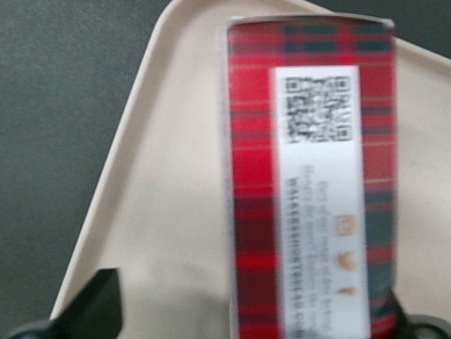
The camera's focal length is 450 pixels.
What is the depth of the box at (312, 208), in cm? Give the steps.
True span ≈ 3.9 cm
Edges: (232, 210), (395, 206)
Span in pixels = √((395 − 232)² + (210 − 206)²) = 163 px
Depth = focal length × true span / span in pixels = 450 × 3.9 / 163 = 10.8 cm
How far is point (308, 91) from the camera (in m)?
0.106
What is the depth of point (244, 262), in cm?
10.6
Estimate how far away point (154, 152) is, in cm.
20.0
